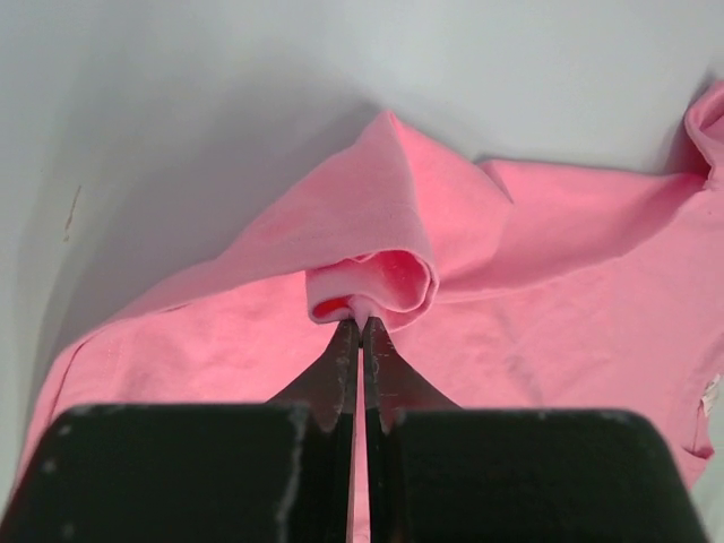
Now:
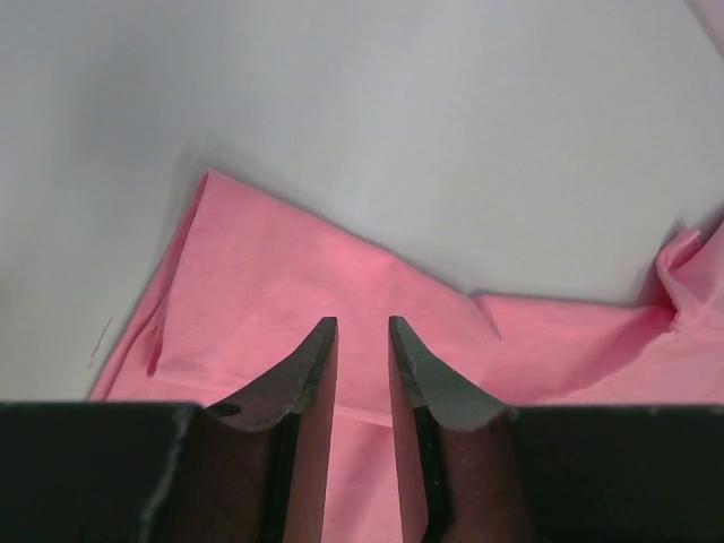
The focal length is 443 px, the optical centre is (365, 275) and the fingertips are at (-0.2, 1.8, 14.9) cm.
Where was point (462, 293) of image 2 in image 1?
[467, 159]
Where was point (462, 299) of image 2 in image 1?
[468, 165]
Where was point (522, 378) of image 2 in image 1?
[539, 254]
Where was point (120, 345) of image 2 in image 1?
[96, 218]
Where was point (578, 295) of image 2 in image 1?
[599, 161]
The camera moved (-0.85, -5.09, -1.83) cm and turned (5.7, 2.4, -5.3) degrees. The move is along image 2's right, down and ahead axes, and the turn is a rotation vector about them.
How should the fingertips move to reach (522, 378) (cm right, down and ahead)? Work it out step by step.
In image 1: (539, 254)
Lens distortion: small
Without the rotation = (539, 254) rotated by (-5.7, -2.4, 5.3) degrees = (517, 313)
Shift in y = 313 − 378 = -65 px
Pixels from centre = 313 − 275 = 38 px
Depth = (focal length × move down − pixels from centre × move ahead) / shift = (443 × (-5.09) − 38 × (-1.83)) / (-65) = (-2254.87 − (-69.54)) / (-65) = -2185.33 / (-65) = 33.6 cm
Right of the camera = (x − centre x) × depth / focal length = (522 − 365) × 33.6 / 443 = 11.9 cm
Down from the camera = (y − centre y) × depth / focal length = (378 − 275) × 33.6 / 443 = 7.8 cm
Offset = (right, down, depth) − fingertips = (11.9, 7.8, 33.6) − (-0.2, 1.8, 14.9) = (12.1, 6.0, 18.7) cm
If I closed now, would that point be between the fingertips? no
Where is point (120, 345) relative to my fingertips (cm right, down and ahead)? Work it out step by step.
In image 1: (96, 218)
Lens distortion: small
Without the rotation = (96, 218) rotated by (-5.7, -2.4, 5.3) degrees = (78, 236)
Shift in y = 236 − 345 = -109 px
Pixels from centre = 236 − 275 = -39 px
Depth = (focal length × move down − pixels from centre × move ahead) / shift = (443 × (-5.09) − (-39) × (-1.83)) / (-109) = (-2254.87 − 71.37) / (-109) = -2326.24 / (-109) = 21.3 cm
Right of the camera = (x − centre x) × depth / focal length = (120 − 365) × 21.3 / 443 = -11.8 cm
Down from the camera = (y − centre y) × depth / focal length = (345 − 275) × 21.3 / 443 = 3.4 cm
Offset = (right, down, depth) − fingertips = (-11.8, 3.4, 21.3) − (-0.2, 1.8, 14.9) = (-11.6, 1.6, 6.4) cm
If I closed now, would that point be between the fingertips? no
